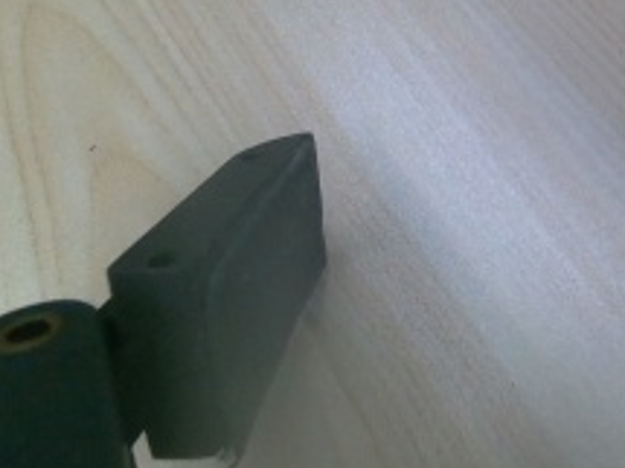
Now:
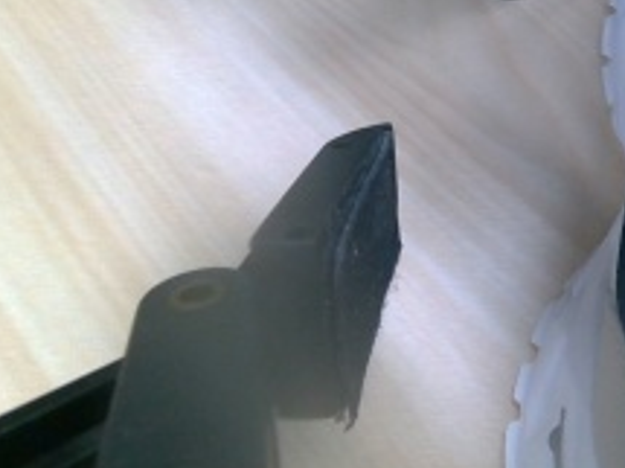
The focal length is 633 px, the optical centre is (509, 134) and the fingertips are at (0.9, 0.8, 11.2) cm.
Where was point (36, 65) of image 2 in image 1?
[498, 17]
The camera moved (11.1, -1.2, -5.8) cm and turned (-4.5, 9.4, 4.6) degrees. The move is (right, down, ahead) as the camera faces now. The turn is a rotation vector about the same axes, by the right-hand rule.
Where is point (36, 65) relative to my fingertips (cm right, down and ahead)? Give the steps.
In image 1: (498, 17)
Lens distortion: small
Without the rotation = (498, 17) rotated by (4.5, -9.4, -4.6) degrees = (380, -32)
Disparity in x = 380 - 36 = 344 px
Pixels from centre = 380 - 509 = -129 px
Depth = (focal length * move right - pixels from centre * move ahead) / disparity = (633 * 11.1 - (-129) * (-5.8)) / 344 = (7026.3 - 748.2) / 344 = 6278.1 / 344 = 18.3 cm
Right of the camera = (x - centre x) * depth / focal length = (36 - 509) * 18.3 / 633 = -13.7 cm
Down from the camera = (y - centre y) * depth / focal length = (65 - 134) * 18.3 / 633 = -2.0 cm
From the fingertips = (right, down, depth) - fingertips = (-13.7, -2.0, 18.3) - (0.9, 0.8, 11.2) = (-14.6, -2.8, 7.1) cm
Between the fingers? no
